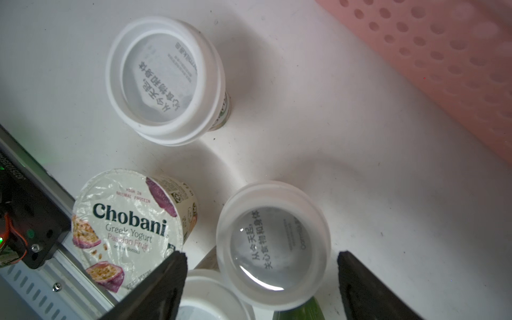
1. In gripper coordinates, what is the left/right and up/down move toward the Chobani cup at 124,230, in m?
0.105 m left, then 0.022 m down.
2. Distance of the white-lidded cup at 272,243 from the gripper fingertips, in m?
About 0.020 m.
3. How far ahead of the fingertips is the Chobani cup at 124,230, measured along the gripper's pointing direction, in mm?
About 40 mm.
